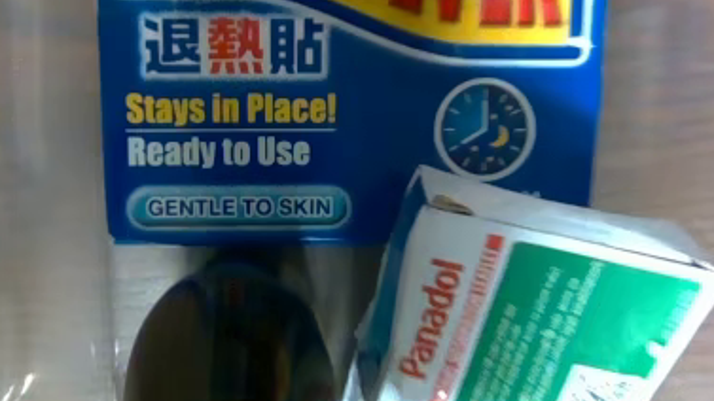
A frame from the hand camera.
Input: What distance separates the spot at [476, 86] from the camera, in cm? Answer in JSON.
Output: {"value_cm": 12.5}
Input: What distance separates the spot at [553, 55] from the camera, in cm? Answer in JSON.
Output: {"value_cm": 12.7}
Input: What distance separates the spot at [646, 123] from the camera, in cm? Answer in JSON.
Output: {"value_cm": 17.0}
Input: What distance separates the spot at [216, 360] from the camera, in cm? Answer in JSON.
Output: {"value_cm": 8.8}
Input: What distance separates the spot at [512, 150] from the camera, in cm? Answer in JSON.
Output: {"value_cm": 12.7}
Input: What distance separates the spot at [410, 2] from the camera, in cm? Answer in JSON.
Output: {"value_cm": 12.1}
